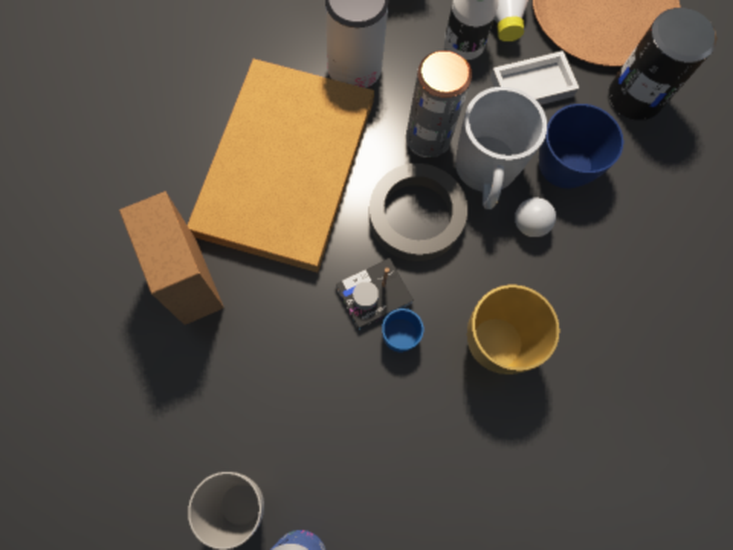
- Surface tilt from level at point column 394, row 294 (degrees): 1°
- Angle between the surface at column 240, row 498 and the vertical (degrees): 90°
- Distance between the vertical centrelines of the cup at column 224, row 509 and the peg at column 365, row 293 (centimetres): 24.2 cm
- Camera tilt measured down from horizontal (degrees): 73°
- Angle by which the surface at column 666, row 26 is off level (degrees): 2°
